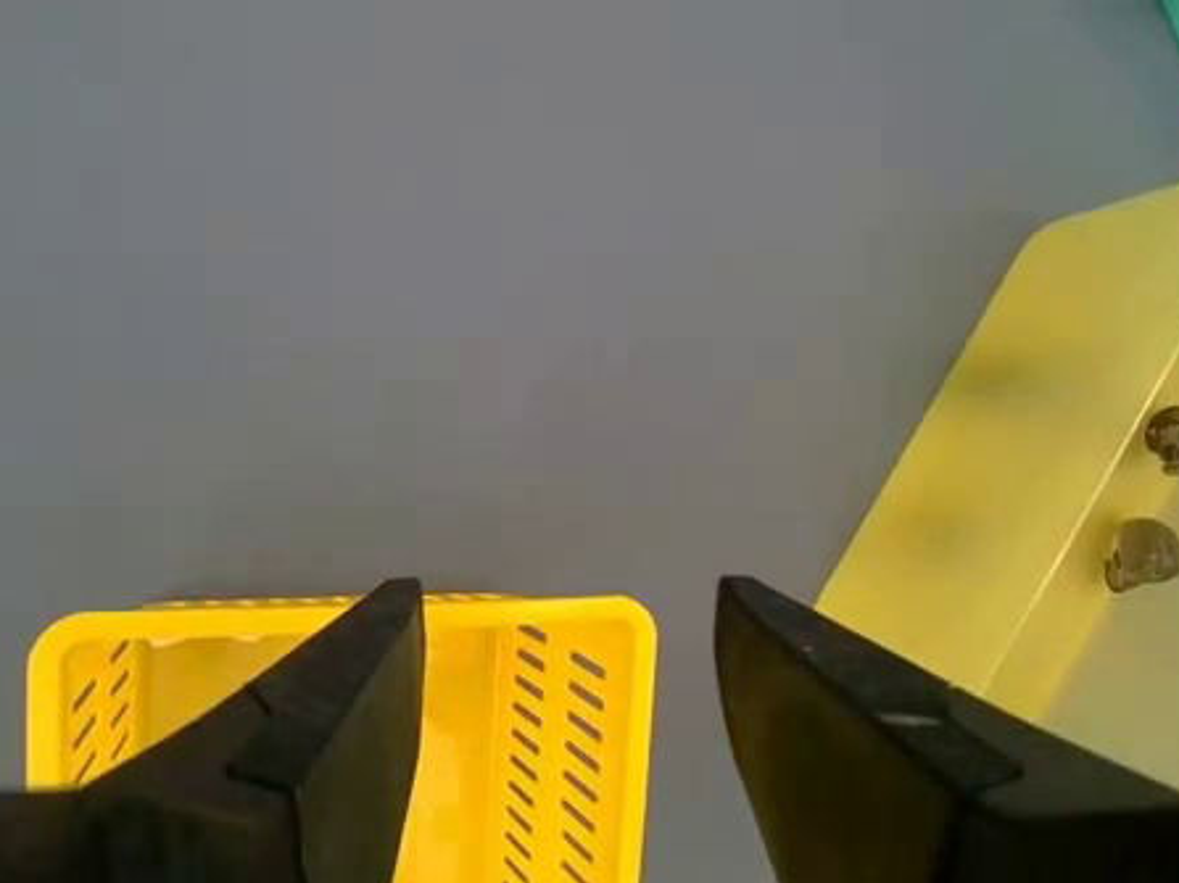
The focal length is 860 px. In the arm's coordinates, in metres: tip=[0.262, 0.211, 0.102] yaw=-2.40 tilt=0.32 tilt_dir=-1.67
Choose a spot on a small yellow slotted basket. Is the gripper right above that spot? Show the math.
Small yellow slotted basket: at (528, 699)
Going straight down, the gripper lands at: (437, 481)
Offset right in the picture ≈ 0.020 m
Offset up in the picture ≈ -0.052 m
Picture right, in the arm's axes = (cos(yaw), sin(yaw)) = (cos(-2.40), sin(-2.40)) = (-0.737, -0.675)
Picture up, in the arm's axes = (-sin(yaw), cos(yaw)) = (0.675, -0.737)
Move = offset right × picture right + offset up × picture up = 0.020 × (-0.737, -0.675) + (-0.052) × (0.675, -0.737) = (-0.050, 0.025) m
New position = tip + move = (0.262, 0.211) + (-0.050, 0.025) = (0.212, 0.236) m
Length of the move = √((-0.050)² + 0.025²) = 0.056 m
Lined up (within 0.02 m)? 0.056 ≥ 0.02, so no
